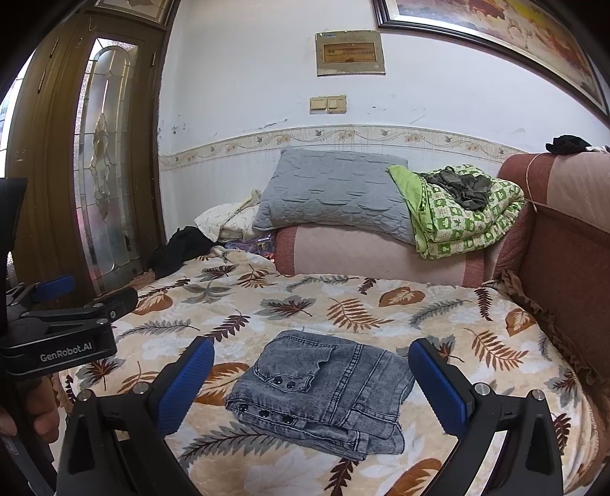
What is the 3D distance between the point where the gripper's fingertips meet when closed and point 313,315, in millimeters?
464

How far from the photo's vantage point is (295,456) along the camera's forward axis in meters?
0.238

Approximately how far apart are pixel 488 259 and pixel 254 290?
84.3 centimetres

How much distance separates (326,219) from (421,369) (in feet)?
2.423

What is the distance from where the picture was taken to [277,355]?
0.374 meters

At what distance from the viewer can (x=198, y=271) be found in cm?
82.3

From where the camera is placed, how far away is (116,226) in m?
0.931

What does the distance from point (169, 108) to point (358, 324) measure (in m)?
1.615

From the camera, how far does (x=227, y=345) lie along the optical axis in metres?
0.464

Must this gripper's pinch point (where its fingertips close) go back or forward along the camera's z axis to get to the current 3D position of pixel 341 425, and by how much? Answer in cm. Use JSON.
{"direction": "forward", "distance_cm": 11.4}

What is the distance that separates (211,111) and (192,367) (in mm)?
1409

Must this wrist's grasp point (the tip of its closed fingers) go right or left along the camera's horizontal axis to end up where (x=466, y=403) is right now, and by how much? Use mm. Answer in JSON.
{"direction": "right", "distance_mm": 55}

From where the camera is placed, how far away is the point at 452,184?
26.75 inches

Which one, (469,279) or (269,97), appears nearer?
(469,279)

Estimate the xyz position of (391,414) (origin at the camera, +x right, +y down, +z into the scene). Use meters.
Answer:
(0.110, 0.193, 0.255)

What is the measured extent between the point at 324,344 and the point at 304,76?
3.782 feet

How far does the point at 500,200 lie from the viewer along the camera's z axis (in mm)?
554

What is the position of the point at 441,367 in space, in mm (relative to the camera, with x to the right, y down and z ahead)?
(58, 43, 84)

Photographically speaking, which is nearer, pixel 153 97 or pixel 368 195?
pixel 368 195

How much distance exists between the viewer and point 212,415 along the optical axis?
0.290 metres

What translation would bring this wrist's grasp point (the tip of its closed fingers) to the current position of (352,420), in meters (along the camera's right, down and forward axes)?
(0.054, 0.156, 0.120)

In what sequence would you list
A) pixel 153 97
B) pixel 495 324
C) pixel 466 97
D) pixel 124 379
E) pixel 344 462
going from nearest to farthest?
pixel 344 462 → pixel 124 379 → pixel 495 324 → pixel 466 97 → pixel 153 97

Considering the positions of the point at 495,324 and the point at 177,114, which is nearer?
the point at 495,324

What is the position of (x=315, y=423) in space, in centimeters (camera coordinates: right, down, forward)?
(0.9, 19.9, 25.4)

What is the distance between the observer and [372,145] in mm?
904

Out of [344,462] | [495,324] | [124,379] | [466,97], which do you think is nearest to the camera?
[344,462]

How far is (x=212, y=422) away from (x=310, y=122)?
1137 mm
